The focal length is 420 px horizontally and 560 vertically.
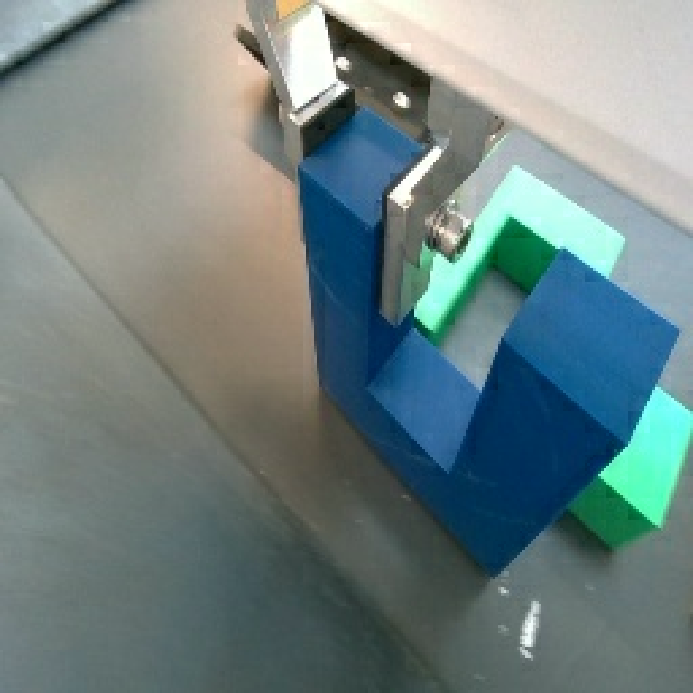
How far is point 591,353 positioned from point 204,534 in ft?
0.415

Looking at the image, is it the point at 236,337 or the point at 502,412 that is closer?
the point at 502,412

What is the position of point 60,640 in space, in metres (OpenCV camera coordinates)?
(-0.069, 0.055, 0.104)

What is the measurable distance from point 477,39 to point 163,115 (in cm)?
28.0

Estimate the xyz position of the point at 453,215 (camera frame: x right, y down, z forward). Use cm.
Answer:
(3.0, -2.6, 11.1)

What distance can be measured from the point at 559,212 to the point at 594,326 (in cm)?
14.0

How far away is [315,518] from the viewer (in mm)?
185

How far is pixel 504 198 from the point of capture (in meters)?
0.221

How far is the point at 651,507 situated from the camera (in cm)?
15.7

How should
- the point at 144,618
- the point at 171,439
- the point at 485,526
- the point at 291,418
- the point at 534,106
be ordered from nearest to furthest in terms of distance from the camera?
the point at 534,106 → the point at 144,618 → the point at 485,526 → the point at 171,439 → the point at 291,418

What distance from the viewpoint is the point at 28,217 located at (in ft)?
0.792

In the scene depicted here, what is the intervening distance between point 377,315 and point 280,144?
178 mm

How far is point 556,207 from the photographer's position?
0.718 feet

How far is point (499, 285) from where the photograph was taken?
0.236m

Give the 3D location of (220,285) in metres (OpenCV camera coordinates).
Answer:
(-0.066, -0.025, 0.235)

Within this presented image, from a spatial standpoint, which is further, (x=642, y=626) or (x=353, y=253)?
(x=642, y=626)

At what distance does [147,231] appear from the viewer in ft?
0.826

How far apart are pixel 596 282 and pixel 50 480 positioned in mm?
163

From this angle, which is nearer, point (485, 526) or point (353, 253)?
point (353, 253)

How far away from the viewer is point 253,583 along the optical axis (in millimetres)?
143

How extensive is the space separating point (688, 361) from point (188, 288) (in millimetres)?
268

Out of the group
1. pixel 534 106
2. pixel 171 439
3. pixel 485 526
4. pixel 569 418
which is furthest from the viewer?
pixel 171 439

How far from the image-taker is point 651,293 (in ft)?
0.768
